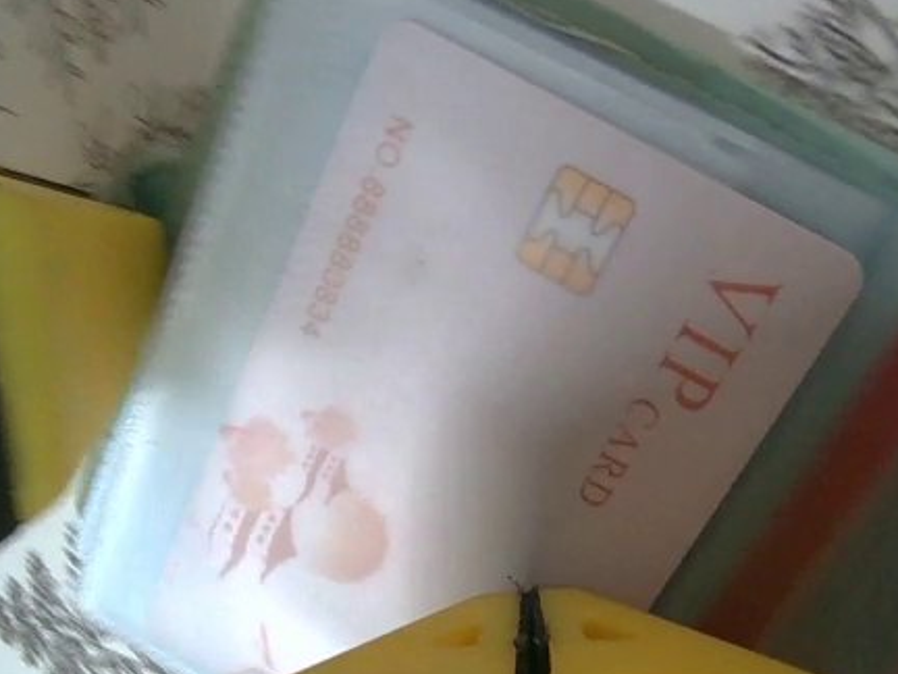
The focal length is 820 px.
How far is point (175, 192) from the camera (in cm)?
11.8
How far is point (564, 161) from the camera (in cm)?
8.9
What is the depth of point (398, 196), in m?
0.095
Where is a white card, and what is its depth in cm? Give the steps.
Location: (537, 338)
Endpoints: (265, 323), (689, 545)
Size in the image = √((689 − 265)² + (545 − 323)²) = 479 px
True size ≈ 5.8 cm
Depth = focal length × true size / size in the image = 820 × 5.8 / 479 = 9.9 cm
